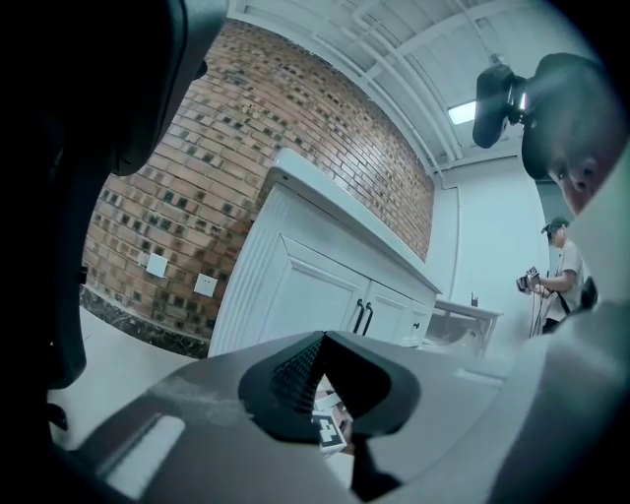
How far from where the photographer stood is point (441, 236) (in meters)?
1.550

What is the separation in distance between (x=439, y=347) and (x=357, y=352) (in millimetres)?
1095

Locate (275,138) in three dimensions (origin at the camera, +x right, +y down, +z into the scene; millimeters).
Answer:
(-246, -645, 681)

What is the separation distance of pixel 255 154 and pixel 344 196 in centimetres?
64.6

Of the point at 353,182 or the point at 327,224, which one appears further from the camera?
the point at 353,182

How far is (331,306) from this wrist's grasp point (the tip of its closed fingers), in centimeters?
25.3

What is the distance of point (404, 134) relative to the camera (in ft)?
4.524

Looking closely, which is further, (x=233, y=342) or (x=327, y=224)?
(x=327, y=224)

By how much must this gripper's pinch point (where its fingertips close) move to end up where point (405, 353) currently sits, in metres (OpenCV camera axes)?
(0.039, 0.001, -0.044)

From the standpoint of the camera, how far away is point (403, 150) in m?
1.333

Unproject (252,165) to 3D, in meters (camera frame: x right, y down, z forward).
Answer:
(-0.334, -0.444, 0.640)

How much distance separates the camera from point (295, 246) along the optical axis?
293 mm

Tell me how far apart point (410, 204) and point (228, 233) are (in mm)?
1636

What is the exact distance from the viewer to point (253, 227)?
9.86 inches

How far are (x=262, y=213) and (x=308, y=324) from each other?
0.841 ft

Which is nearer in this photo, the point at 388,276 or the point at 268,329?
the point at 268,329

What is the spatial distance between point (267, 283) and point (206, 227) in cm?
52.7

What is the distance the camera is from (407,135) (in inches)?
55.78

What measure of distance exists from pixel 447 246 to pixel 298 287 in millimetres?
1951

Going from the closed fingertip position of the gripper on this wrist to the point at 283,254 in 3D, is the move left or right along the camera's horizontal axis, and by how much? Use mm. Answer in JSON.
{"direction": "left", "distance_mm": 78}

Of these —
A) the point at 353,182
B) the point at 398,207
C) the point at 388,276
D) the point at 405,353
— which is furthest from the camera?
the point at 398,207

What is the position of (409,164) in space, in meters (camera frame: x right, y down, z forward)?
(1.011, -1.020, 1.385)

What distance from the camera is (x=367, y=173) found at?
1038mm

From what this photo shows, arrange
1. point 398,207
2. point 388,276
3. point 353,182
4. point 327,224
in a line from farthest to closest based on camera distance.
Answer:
point 398,207, point 353,182, point 388,276, point 327,224

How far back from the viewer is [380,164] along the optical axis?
1.118 metres

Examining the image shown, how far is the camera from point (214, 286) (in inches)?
22.82

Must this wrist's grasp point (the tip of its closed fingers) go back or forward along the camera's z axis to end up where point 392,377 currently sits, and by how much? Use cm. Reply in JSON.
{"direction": "back", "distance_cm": 6.2}
